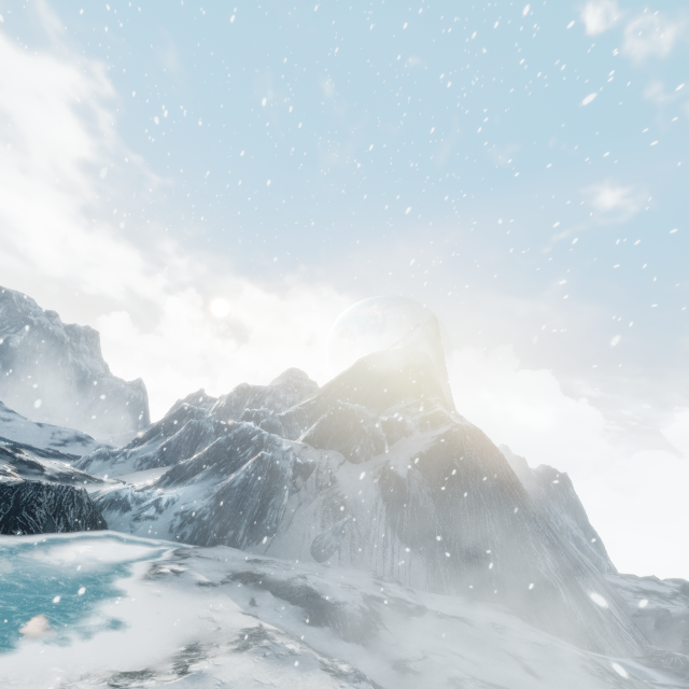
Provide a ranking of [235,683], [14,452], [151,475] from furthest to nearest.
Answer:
[151,475] → [14,452] → [235,683]

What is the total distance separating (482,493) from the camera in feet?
69.5

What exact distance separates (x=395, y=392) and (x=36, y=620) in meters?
37.7

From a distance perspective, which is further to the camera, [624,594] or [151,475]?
[624,594]

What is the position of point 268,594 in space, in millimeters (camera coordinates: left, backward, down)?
(2170, -9852, 7158)

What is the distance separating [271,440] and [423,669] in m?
15.2

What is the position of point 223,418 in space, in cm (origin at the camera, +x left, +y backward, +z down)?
(2650, -7538, 1613)

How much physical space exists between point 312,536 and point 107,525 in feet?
29.1

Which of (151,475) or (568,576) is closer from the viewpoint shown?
(568,576)

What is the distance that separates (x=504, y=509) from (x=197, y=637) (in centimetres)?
1908

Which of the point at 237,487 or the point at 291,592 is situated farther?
the point at 237,487

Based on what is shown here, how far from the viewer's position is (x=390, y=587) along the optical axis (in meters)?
13.6

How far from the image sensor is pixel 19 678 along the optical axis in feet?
15.5

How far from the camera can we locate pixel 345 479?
70.4 ft

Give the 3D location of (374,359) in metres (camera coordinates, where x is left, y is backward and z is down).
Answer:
(-4.28, -49.75, 2.10)

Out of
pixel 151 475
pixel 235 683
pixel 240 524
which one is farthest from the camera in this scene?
pixel 151 475

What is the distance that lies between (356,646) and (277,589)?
115 inches

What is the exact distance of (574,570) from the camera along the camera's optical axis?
65.3 feet

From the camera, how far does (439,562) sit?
57.0ft

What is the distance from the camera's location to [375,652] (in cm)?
833

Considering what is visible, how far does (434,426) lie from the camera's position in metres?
30.5

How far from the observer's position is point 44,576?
8617 millimetres

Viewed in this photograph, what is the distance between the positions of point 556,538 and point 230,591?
67.7ft
